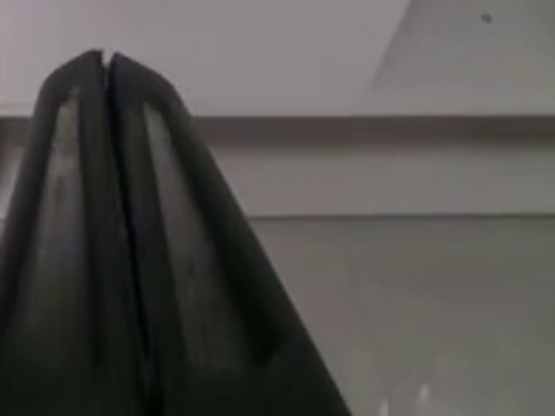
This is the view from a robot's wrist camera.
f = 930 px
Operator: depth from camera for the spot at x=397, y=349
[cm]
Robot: 65.4 centimetres.
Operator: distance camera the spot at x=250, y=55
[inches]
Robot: 20.4 inches.
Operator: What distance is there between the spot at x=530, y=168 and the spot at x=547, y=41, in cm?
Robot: 12.1 centimetres.
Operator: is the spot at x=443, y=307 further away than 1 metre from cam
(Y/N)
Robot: N.
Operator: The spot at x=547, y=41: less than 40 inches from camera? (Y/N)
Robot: Y.
